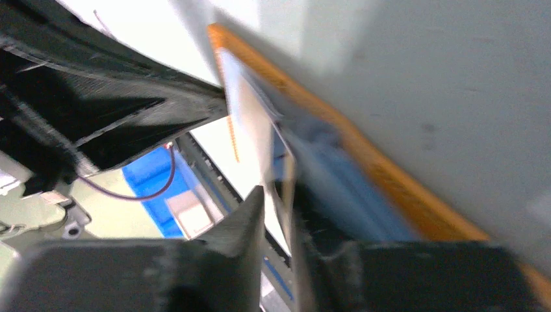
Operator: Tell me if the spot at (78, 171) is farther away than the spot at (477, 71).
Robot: yep
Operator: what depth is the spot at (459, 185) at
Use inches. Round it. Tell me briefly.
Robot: It's 3 in away.
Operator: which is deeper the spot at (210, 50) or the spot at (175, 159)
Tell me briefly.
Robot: Looks like the spot at (175, 159).
